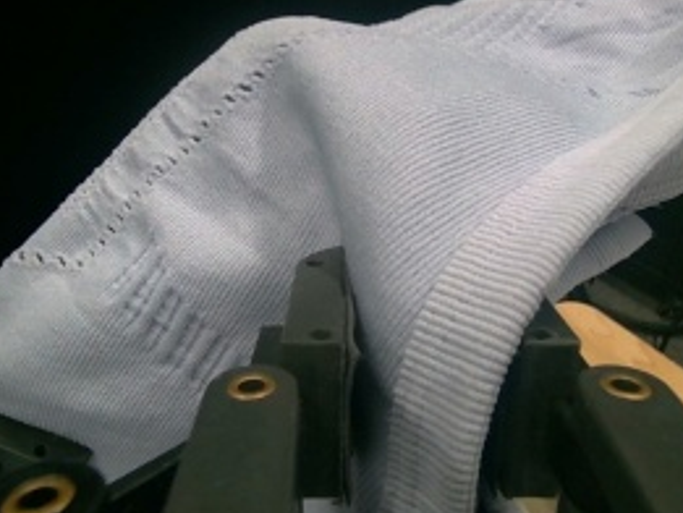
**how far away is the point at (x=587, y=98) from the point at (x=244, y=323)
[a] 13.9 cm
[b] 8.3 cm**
b

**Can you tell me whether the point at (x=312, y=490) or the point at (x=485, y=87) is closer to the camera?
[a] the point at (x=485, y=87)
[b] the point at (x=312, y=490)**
b

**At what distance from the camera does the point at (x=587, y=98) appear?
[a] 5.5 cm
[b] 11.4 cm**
b

